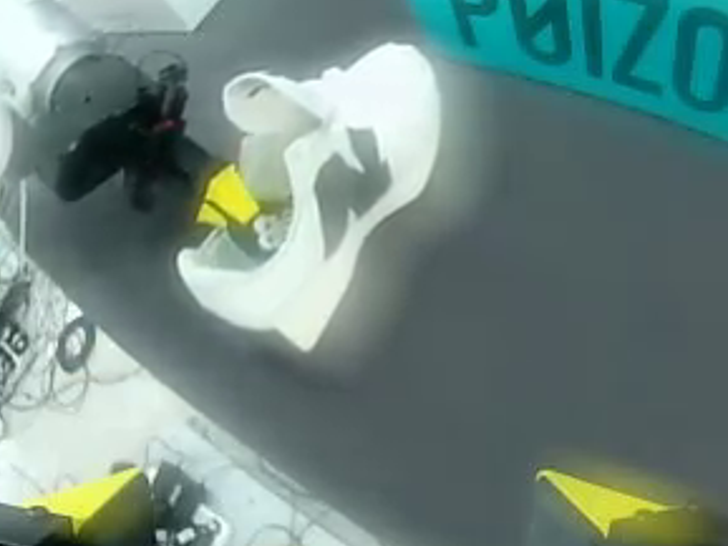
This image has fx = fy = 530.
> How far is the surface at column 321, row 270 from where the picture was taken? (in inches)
About 15.3 in from the camera.
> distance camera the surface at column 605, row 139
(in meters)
About 0.397 m from the camera.
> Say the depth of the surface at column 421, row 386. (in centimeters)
Depth: 37.2 cm.
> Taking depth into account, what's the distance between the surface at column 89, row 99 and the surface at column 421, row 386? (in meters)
Around 0.318 m, point to point.
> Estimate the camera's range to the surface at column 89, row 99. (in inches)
I'd say 13.1 in.
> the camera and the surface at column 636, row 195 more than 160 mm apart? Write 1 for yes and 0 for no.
1
